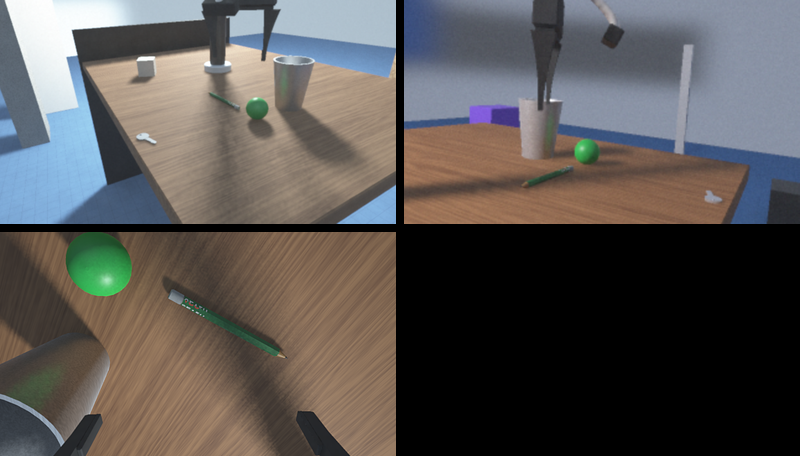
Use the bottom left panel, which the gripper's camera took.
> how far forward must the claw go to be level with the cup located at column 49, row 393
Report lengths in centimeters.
1.1 centimeters
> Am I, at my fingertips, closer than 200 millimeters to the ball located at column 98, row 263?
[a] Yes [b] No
[a] Yes
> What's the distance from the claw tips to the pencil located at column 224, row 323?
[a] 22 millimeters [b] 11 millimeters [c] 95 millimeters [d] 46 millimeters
[c] 95 millimeters
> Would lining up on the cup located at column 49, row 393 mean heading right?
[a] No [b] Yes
[a] No
